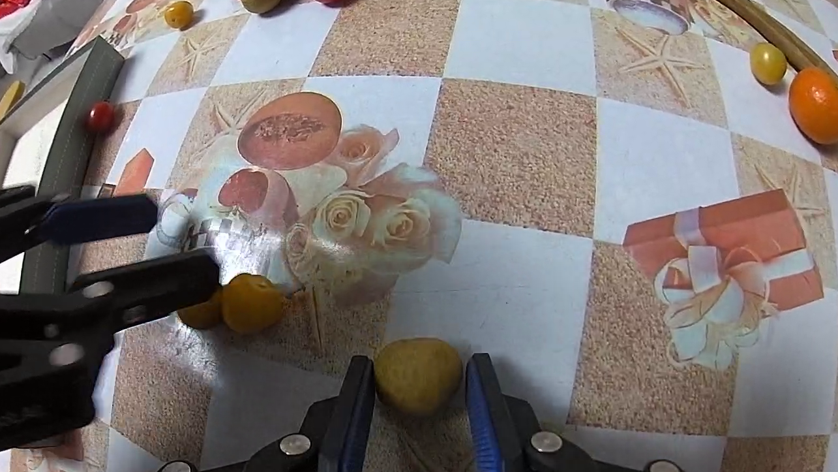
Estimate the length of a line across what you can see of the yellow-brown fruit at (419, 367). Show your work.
True size ≈ 2.3 cm
Edges: (419, 337), (419, 416)
Apparent size = 416 - 337 = 79 px
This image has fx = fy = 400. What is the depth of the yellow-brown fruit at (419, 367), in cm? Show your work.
Depth = focal length × true size / apparent size = 400 × 2.3 / 79 = 11.6 cm
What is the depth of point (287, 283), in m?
0.147
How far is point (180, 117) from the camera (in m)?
0.186
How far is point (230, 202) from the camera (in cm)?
16.2
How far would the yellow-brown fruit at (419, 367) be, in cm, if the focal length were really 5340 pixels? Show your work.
Depth = focal length × true size / apparent size = 5340 × 2.3 / 79 = 155.5 cm
